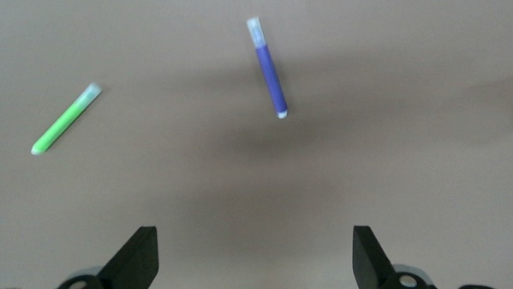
Imagine looking back at the camera from the far side of the scene. Would the green pen at [64, 120] be on your right or left compared to the purple pen at [269, 68]?
right
To set a sponge in the opposite half of the image from the green pen at [64, 120], should the robot put it in the left or right half?
right
